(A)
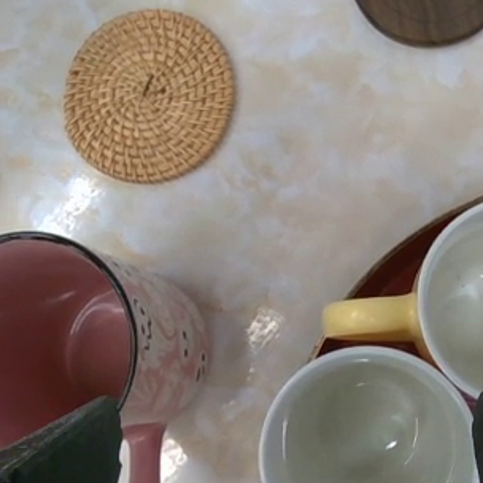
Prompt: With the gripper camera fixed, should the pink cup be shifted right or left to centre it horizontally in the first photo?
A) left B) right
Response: B

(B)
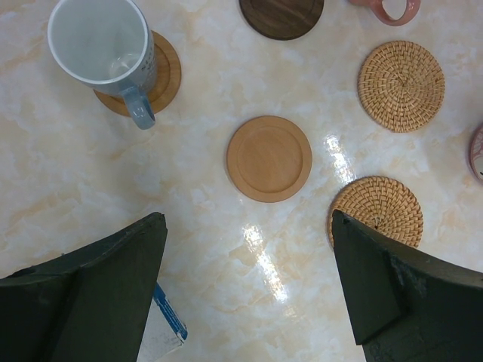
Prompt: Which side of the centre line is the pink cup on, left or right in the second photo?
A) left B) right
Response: B

